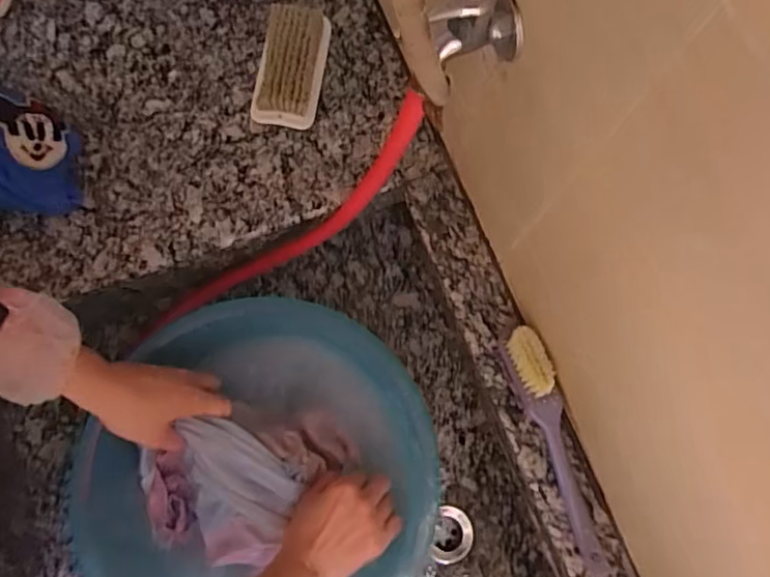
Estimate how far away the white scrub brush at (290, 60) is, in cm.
67.0
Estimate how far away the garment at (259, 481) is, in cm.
64.3
